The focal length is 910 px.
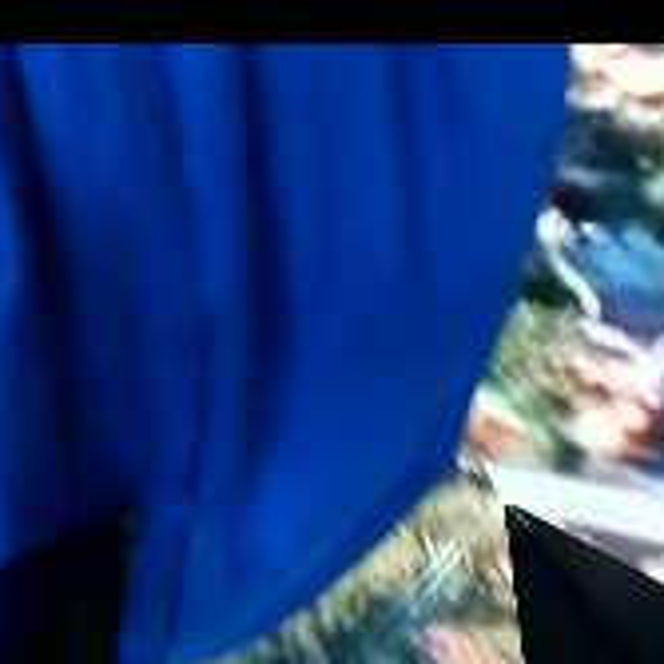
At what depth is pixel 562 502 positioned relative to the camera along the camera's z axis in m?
0.173

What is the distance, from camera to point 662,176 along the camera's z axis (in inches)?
6.10

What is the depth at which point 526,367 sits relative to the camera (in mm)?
172

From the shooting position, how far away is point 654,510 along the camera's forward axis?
0.166 metres

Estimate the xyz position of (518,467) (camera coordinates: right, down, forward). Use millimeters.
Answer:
(36, 26, 176)

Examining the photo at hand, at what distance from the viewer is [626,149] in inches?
6.18

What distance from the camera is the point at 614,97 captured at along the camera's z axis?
0.157 m

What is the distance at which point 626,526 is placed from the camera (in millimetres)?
169

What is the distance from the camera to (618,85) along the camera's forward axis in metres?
0.157

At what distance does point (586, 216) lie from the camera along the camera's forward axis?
16.2 centimetres
